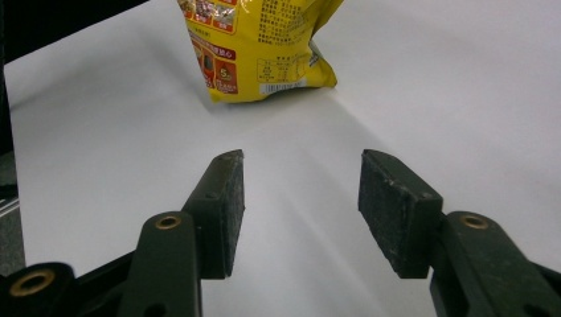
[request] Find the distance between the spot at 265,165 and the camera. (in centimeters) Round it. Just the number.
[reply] 19
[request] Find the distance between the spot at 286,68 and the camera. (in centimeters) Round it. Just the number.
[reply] 19
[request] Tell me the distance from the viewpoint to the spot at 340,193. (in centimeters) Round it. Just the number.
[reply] 17
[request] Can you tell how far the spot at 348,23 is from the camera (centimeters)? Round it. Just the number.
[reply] 27
